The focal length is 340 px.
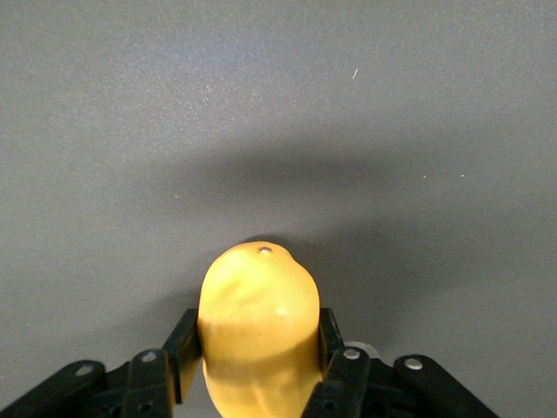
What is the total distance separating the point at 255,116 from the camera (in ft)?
0.52

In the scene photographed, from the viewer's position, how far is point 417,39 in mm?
154

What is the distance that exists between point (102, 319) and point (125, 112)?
107 millimetres

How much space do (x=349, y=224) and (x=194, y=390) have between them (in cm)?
12.8

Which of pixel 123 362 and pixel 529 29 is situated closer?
pixel 529 29

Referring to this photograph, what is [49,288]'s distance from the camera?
0.17 metres

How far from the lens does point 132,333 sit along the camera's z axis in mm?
180

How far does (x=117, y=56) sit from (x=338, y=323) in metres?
0.17

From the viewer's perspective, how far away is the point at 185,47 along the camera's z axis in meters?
0.15

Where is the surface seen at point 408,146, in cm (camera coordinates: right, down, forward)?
(6.3, -3.2, 16.6)

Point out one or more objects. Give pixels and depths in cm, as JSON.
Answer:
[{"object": "potato", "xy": [258, 335], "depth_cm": 12.9}]

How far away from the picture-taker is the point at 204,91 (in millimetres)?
154

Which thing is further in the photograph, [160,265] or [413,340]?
[413,340]

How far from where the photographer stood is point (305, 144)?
162mm

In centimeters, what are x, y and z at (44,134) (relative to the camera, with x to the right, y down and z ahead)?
(-10.9, -3.6, 15.4)

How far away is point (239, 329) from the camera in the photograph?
130 millimetres

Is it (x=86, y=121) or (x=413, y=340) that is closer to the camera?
(x=86, y=121)

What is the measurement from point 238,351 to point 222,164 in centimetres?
8.4
